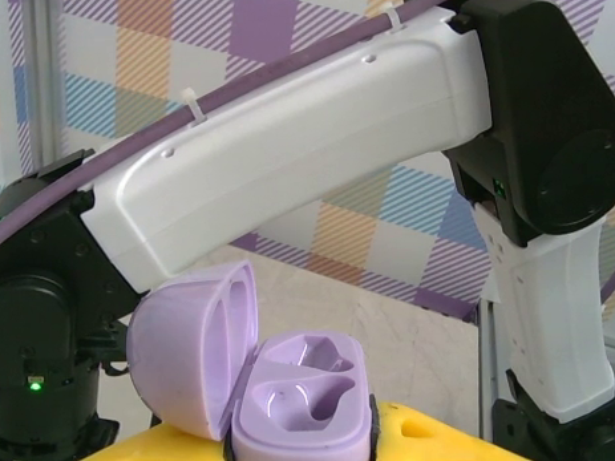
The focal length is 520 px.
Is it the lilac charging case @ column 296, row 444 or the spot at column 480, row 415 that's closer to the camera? the lilac charging case @ column 296, row 444
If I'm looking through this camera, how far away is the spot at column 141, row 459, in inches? 2.9 inches
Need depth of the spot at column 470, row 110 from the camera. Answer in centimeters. 22.8 centimeters
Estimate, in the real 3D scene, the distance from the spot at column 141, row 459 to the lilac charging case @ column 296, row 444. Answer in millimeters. 23 millimeters
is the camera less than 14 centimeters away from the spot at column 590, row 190 no
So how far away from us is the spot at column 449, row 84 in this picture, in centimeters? 22.2 centimeters
